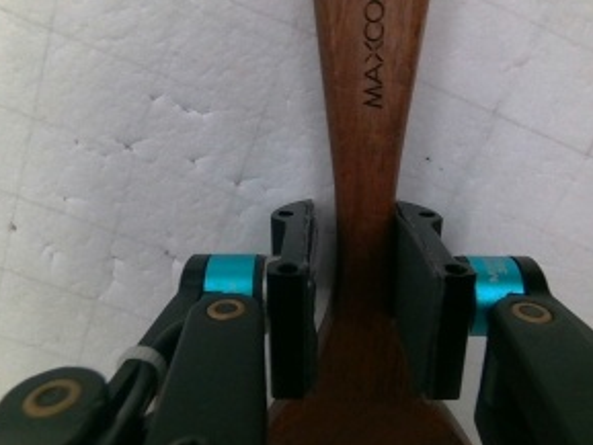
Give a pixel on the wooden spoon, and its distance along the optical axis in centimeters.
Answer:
[372,126], 7.8 centimeters

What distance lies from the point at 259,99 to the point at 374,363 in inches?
2.40

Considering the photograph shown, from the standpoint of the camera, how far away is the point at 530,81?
9.3 cm

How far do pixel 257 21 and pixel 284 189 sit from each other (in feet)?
0.119

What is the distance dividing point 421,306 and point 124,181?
0.235ft

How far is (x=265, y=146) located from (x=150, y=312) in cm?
5.2

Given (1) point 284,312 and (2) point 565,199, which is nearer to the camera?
(1) point 284,312

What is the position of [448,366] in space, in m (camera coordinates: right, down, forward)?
(0.024, 0.022, 0.069)

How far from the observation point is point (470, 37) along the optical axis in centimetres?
9.1

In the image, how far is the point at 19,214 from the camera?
107 mm

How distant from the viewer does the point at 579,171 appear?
0.326 ft

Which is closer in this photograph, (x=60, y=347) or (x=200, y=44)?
(x=200, y=44)

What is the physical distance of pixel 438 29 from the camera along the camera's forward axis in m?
0.091

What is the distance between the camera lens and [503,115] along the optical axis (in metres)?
0.096

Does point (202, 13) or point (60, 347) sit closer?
point (202, 13)

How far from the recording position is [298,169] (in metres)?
0.101

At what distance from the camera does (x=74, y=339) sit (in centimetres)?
11.7

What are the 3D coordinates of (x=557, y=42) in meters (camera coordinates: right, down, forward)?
(0.055, -0.038, 0.091)
